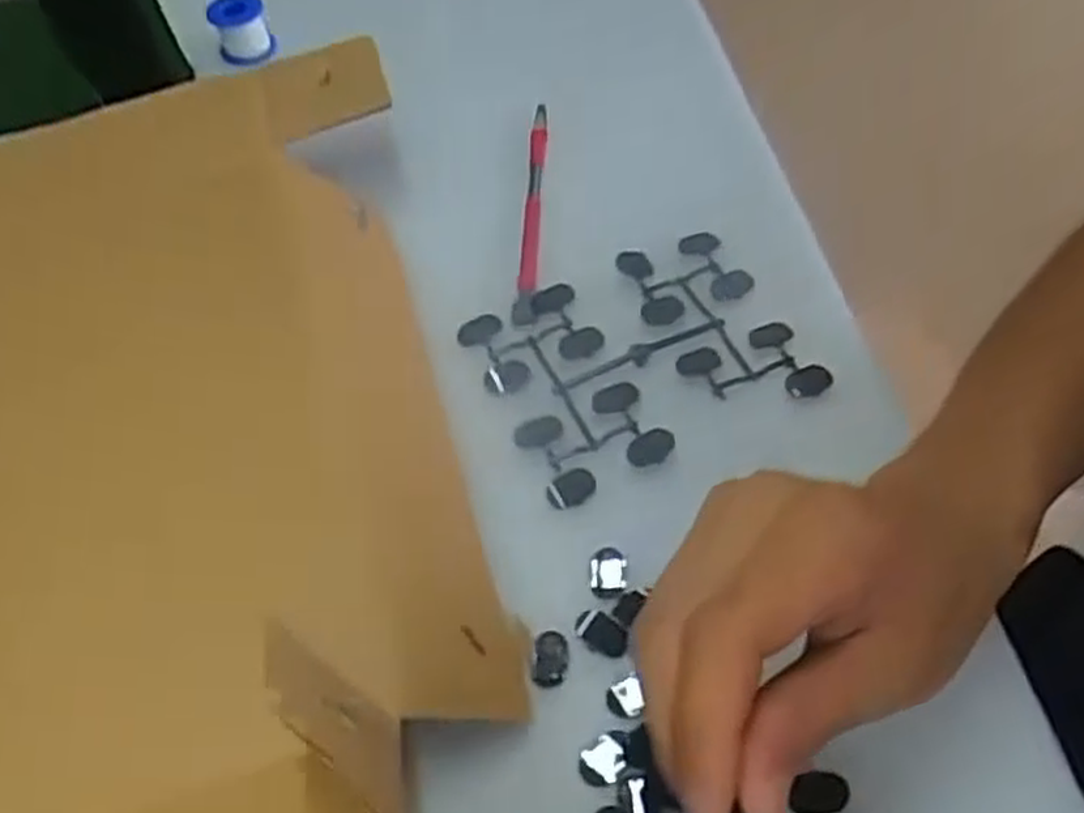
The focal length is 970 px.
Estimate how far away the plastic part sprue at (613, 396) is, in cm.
39.9
